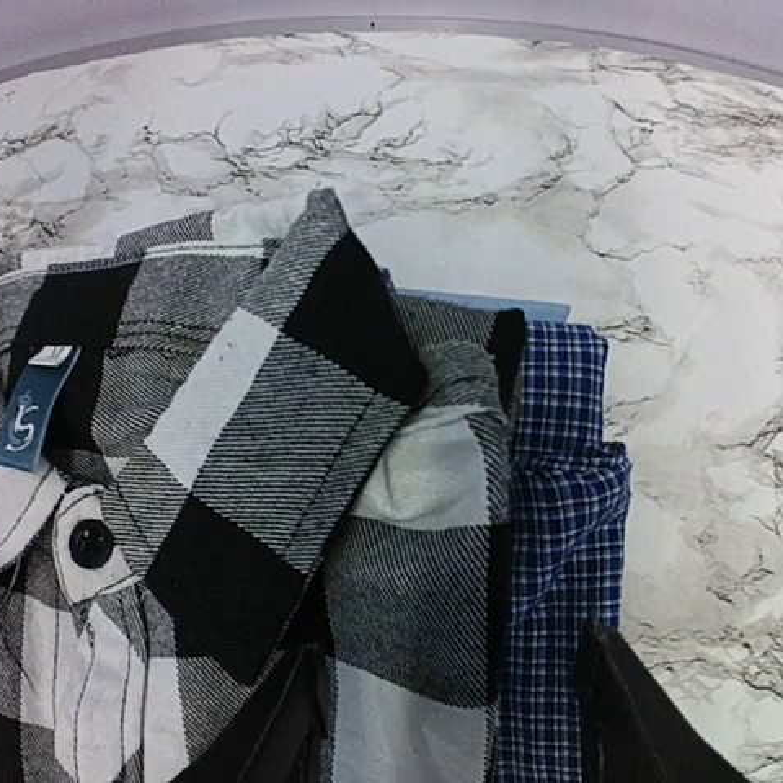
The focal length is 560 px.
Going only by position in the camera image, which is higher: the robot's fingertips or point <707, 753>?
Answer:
The robot's fingertips
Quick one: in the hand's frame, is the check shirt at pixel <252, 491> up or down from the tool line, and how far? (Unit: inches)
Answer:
up 0.9
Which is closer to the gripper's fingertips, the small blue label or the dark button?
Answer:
dark button
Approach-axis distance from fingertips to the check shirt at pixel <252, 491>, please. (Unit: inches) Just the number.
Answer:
1.0
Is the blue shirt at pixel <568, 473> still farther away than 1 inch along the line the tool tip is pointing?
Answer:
Yes
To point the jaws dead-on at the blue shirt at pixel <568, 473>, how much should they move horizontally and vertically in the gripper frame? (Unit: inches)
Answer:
right 1.4, up 0.1
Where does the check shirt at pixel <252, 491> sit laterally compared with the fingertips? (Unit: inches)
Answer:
left 1.5
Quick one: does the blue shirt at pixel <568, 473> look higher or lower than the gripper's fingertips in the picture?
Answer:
Higher
